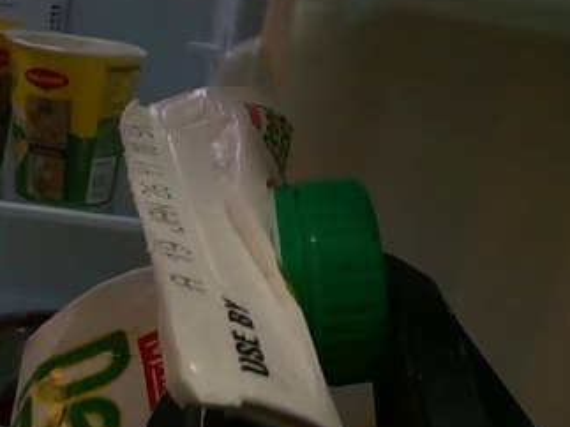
pixel 179,242 camera depth	0.078 meters
pixel 473,380 camera depth	0.076 meters
pixel 302,193 camera depth	0.092 meters
pixel 272,46 camera depth	0.212 meters
pixel 115,316 camera depth	0.125 meters
pixel 334,366 camera depth	0.082 meters
